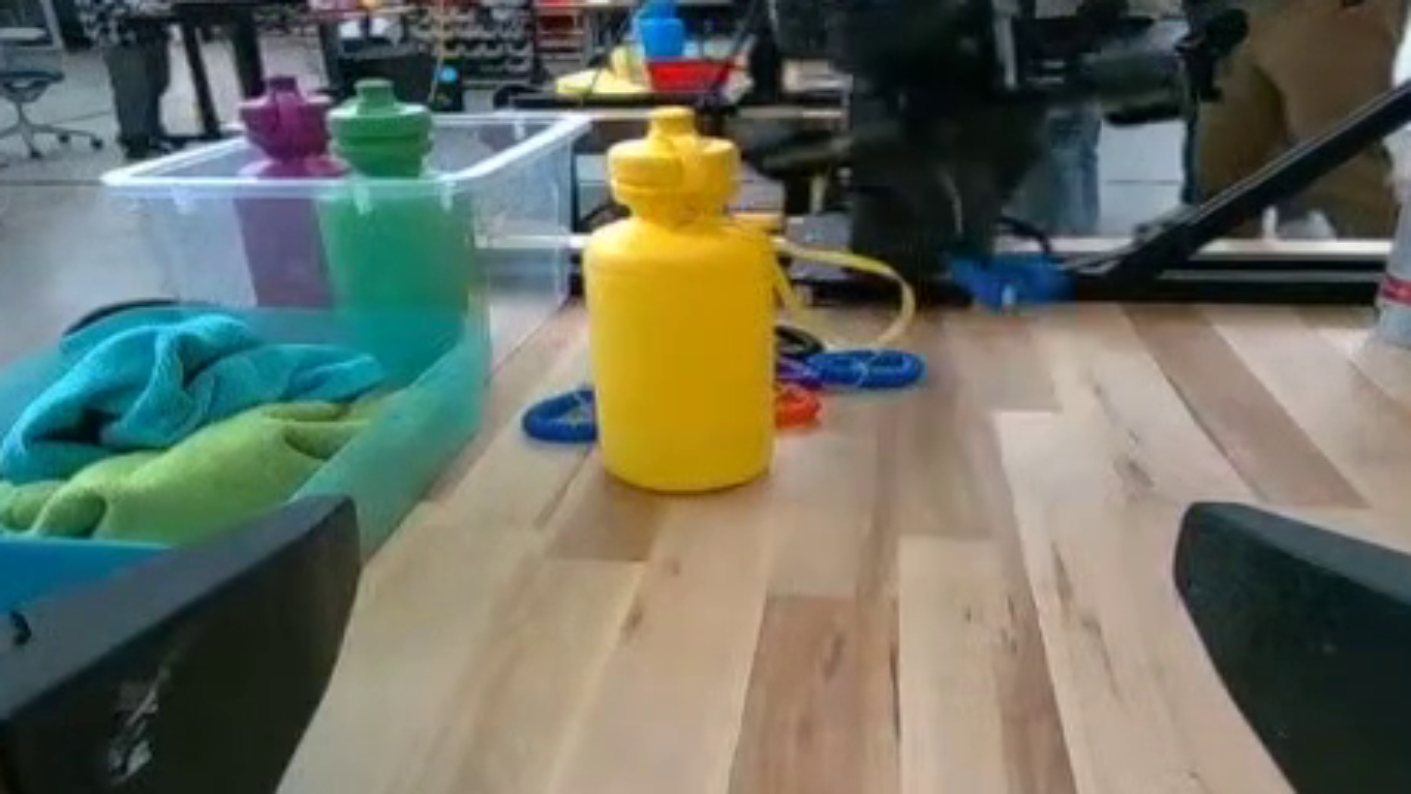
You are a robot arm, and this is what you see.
Input: What's the overall length of the yellow bottle at [677, 268]? Roughly is fine.
Output: 0.18 m.
Input: Given the lime-green cloth at [175, 494] and the green bottle at [395, 218], return the one farther from the camera.
Output: The green bottle.
Input: Not the length, the width: how wide is the yellow bottle at [677, 268]? Roughly is fine.
Output: 0.09 m.
